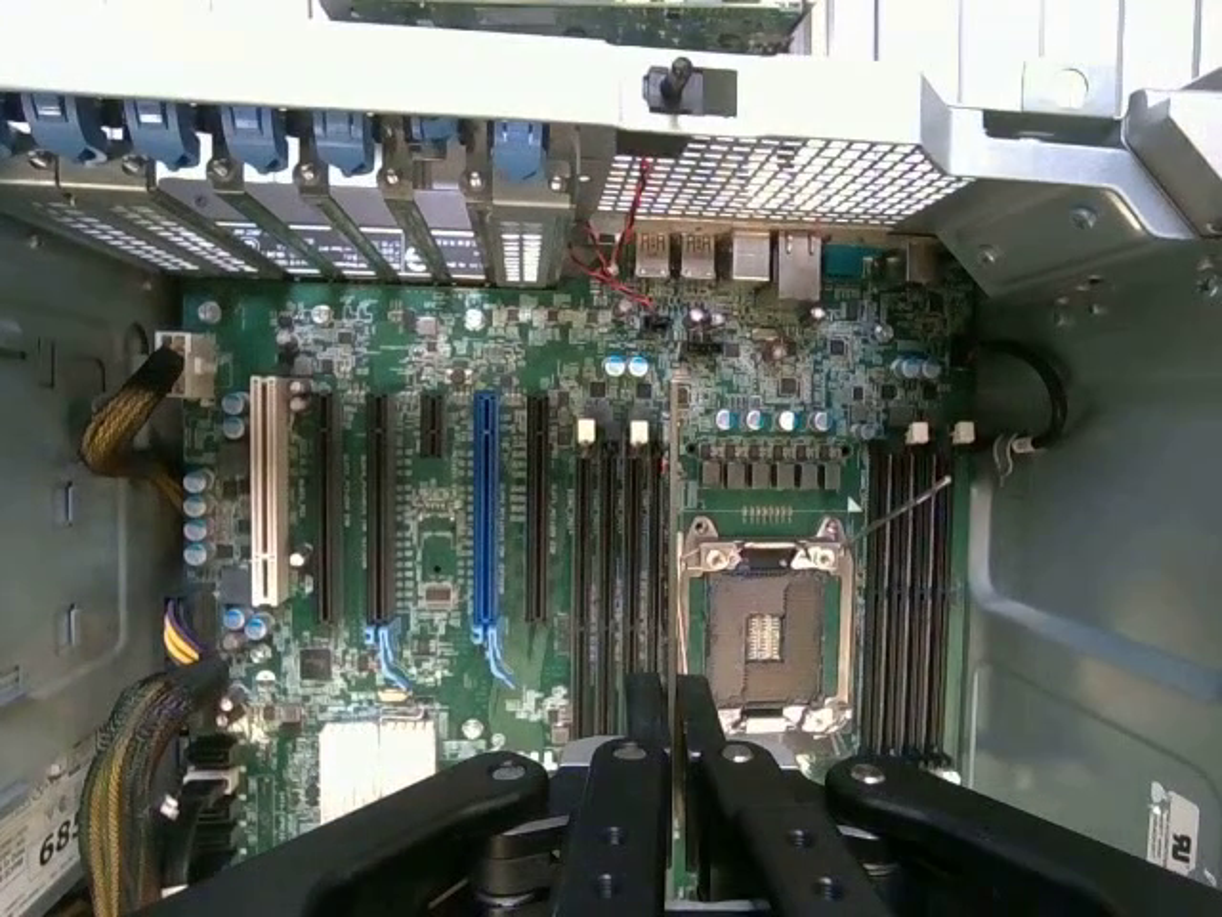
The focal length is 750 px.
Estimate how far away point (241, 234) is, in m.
0.22
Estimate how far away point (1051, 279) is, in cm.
23.8
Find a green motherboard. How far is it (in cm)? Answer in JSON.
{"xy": [516, 459], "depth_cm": 30.2}
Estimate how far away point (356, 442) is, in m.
0.30
